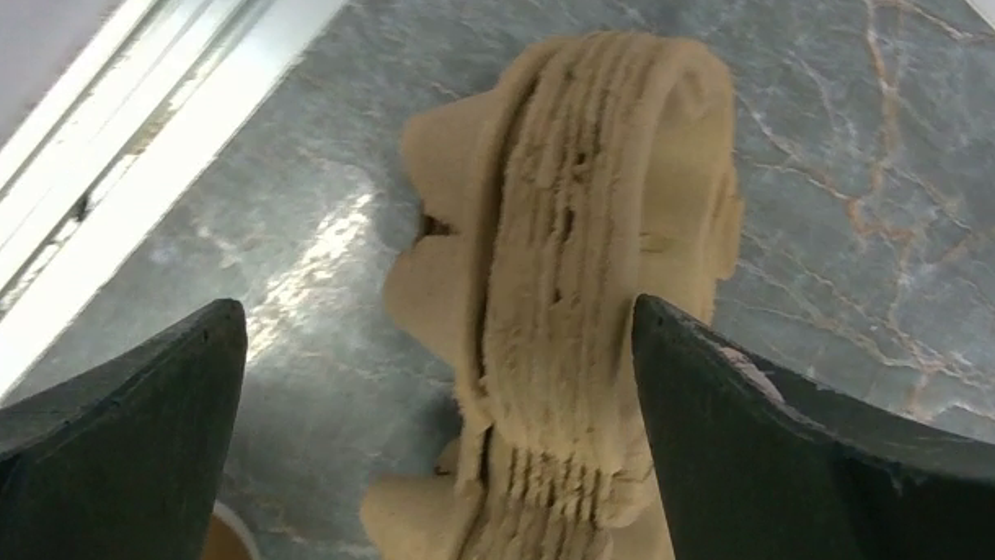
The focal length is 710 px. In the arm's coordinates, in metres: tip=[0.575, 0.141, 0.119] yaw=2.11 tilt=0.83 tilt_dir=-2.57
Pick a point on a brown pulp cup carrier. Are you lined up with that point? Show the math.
Brown pulp cup carrier: at (570, 168)
Spot straight below the gripper: (442, 289)
Offset right in the image ~ 0.030 m
Offset up in the image ~ 0.031 m
Image right, in the arm's axes = (cos(yaw), sin(yaw)) = (cos(2.11), sin(2.11)) = (-0.513, 0.858)
Image up, in the arm's axes = (-sin(yaw), cos(yaw)) = (-0.858, -0.513)
Move = offset right * image right + offset up * image up = 0.030 * (-0.513, 0.858) + 0.031 * (-0.858, -0.513) = (-0.042, 0.010) m
Goal = tip + move = (0.575, 0.141) + (-0.042, 0.010) = (0.533, 0.151) m
Distance to move = sqrt((-0.042)**2 + 0.010**2) = 0.043 m
Lined up (within 0.02 m)? 0.043 >= 0.02, so no
